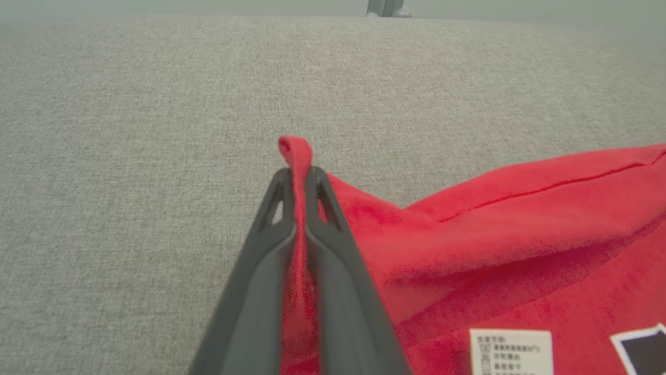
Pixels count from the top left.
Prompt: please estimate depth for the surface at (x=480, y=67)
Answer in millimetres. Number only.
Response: 283

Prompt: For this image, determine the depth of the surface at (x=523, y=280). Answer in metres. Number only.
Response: 0.163

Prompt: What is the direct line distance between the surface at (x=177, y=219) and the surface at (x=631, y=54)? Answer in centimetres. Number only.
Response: 41.1

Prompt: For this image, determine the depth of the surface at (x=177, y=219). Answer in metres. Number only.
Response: 0.162

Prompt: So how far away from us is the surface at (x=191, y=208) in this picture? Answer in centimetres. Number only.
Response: 16.7

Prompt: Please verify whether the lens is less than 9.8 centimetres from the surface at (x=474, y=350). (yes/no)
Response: no

